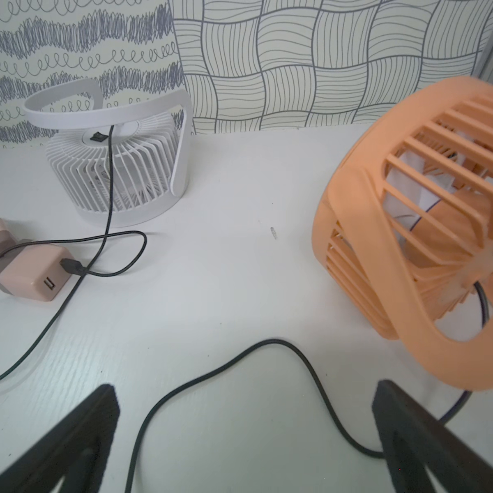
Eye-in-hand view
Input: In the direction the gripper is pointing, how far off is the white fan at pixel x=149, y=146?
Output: Something like 20.3 cm.
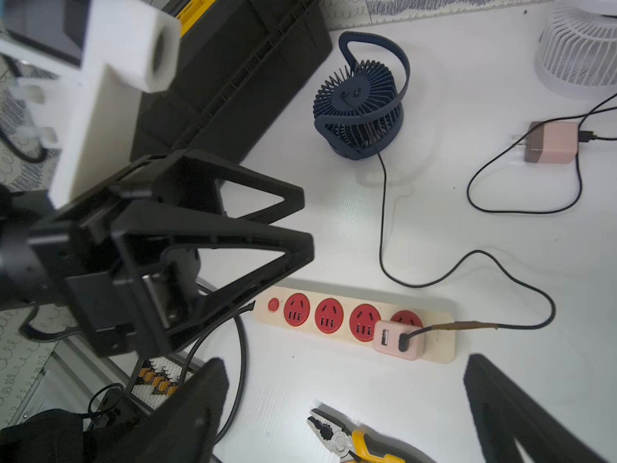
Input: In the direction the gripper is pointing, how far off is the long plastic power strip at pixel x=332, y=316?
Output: Something like 17.4 cm.
